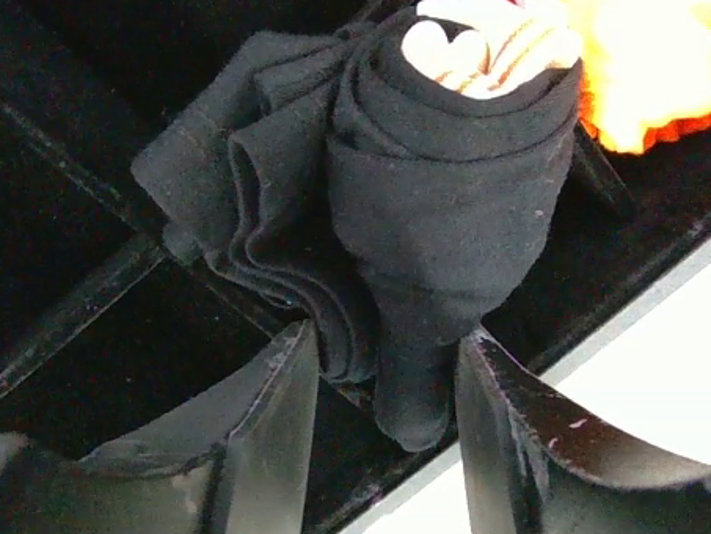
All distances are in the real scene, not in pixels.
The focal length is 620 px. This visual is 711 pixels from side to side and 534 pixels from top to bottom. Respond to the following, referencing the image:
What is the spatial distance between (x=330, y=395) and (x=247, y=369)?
68 millimetres

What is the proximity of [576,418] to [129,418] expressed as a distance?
18.2cm

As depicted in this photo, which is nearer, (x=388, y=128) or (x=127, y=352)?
(x=388, y=128)

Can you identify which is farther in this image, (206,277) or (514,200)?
(206,277)

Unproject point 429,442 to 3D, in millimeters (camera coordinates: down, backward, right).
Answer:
(41, -142, 17)

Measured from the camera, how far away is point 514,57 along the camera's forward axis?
10.6cm

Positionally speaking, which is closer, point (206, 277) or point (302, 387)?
point (302, 387)

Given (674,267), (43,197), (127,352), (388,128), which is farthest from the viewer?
(127,352)

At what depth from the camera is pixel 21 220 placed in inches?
7.69

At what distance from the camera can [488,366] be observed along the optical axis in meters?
0.109

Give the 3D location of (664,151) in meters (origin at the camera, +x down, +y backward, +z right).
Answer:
(-0.028, -0.147, 0.076)

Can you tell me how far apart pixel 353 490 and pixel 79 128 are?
0.360 ft

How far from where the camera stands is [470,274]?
0.374ft

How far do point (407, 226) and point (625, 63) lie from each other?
0.059 m

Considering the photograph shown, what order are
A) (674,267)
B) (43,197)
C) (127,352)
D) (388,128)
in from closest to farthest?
(388,128) → (674,267) → (43,197) → (127,352)

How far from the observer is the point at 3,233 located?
0.197 m

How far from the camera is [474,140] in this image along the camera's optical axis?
0.101 metres

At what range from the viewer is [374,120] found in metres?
0.104

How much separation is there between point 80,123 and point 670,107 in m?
0.134

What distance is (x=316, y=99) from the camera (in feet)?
0.354

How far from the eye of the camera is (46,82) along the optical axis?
148 mm

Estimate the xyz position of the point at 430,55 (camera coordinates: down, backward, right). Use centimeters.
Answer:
(-3.7, -10.7, 1.3)

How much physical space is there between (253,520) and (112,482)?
3.8 centimetres
